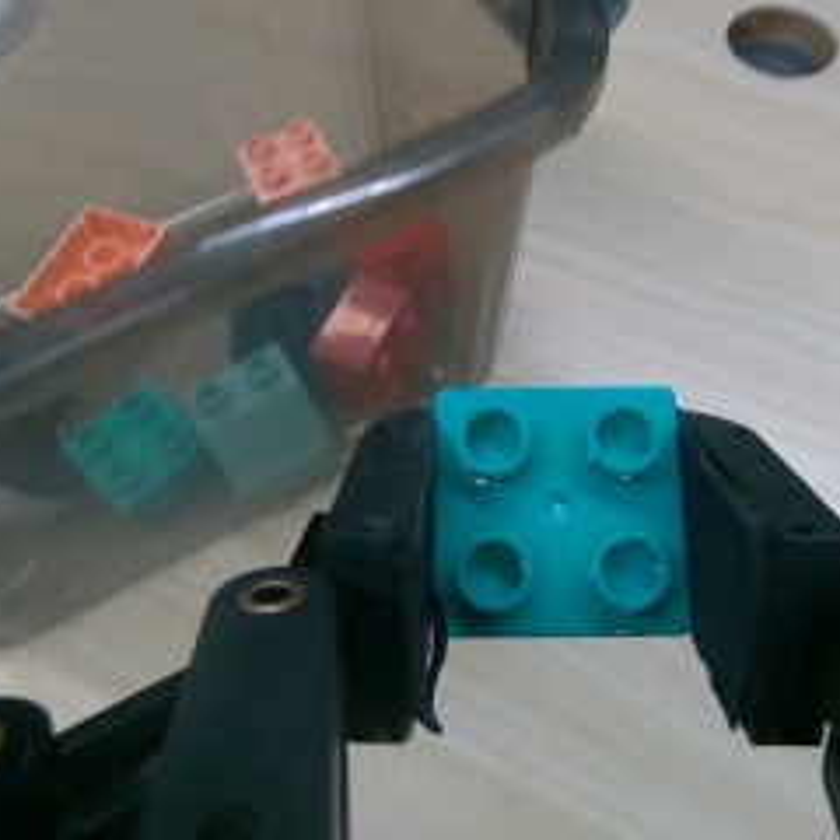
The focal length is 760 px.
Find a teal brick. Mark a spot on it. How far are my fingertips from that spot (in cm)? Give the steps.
Where the fingertips would meet: at (548, 464), depth ≈ 11.2 cm
Teal brick: at (558, 533), depth ≈ 9.4 cm
Forward = object depth - fingertip depth = 9.4 - 11.2 = -1.8 cm
Right of the fingertips ≈ 0.0 cm
Down from the fingertips ≈ 0.8 cm
Distance = √(forward² + right² + down²) = √((-1.8)² + 0.0² + 0.8²) = 2.0 cm
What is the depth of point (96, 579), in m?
0.211
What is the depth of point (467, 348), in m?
0.227
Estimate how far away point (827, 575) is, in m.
0.071
